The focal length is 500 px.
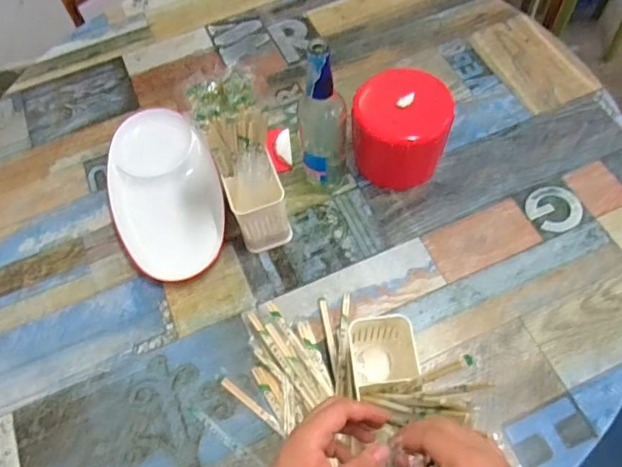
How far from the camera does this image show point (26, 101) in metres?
0.918

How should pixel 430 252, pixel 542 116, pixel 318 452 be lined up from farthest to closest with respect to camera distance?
pixel 542 116 > pixel 430 252 > pixel 318 452

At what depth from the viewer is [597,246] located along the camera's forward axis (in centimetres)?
74.6

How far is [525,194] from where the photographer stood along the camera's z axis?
795 millimetres

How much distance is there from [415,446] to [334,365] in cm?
26.8

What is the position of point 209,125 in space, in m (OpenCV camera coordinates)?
(-0.123, -0.131, 0.609)

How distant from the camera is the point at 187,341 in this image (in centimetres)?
71.9

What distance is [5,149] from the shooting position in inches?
34.57

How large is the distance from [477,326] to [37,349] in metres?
0.630

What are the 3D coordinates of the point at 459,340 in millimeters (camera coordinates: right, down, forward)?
(206, 149, 700)

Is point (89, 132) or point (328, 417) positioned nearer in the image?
point (328, 417)

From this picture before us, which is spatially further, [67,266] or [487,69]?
[487,69]

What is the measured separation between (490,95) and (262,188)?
471 mm

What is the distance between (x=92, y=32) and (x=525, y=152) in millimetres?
848

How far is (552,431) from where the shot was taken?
63.8cm

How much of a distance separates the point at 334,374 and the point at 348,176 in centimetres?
32.2

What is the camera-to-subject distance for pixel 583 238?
2.475 ft

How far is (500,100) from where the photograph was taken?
882 mm

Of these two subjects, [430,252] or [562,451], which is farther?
[430,252]

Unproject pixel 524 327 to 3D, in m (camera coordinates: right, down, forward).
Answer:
(0.297, 0.131, 0.702)

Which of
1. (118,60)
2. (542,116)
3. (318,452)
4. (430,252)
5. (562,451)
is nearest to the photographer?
(318,452)

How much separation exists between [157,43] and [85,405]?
67.7 cm

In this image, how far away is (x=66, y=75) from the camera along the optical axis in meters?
0.954
